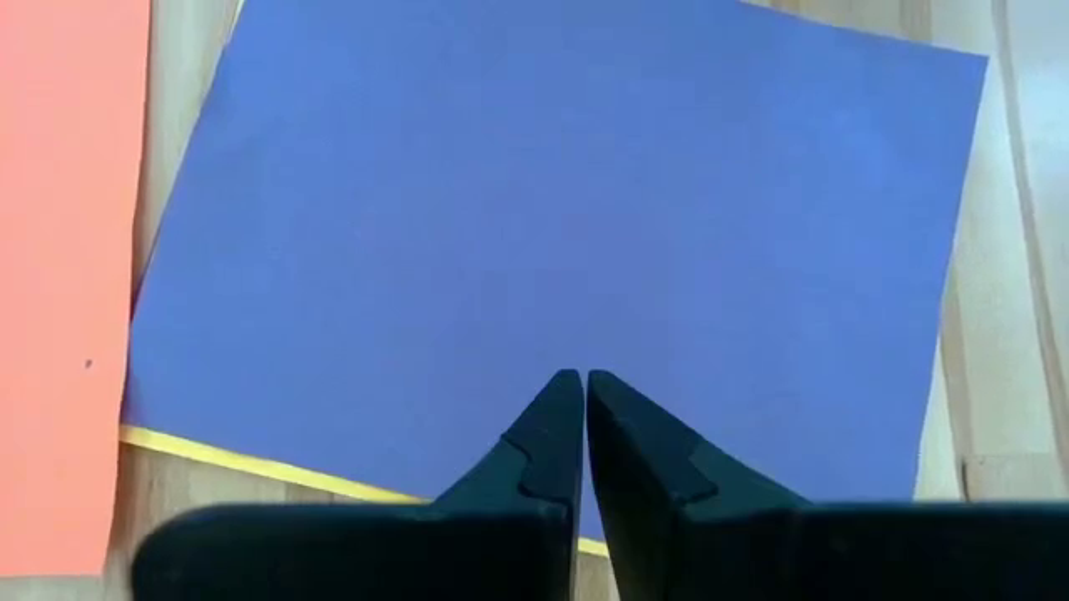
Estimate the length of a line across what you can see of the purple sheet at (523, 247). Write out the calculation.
True size: about 32.2 cm
Endpoints: (158, 246), (950, 250)
Size in pixels = sqrt((950 - 158)^2 + (250 - 246)^2) = 792 px
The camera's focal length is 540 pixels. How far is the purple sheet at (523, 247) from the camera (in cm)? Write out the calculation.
Depth = focal length * true size / size in pixels = 540 * 32.2 / 792 = 22.0 cm
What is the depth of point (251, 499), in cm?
19.8
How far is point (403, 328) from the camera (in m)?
0.209
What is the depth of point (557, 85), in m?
0.225
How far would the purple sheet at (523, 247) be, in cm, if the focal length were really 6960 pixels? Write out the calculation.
Depth = focal length * true size / size in pixels = 6960 * 32.2 / 792 = 283.0 cm
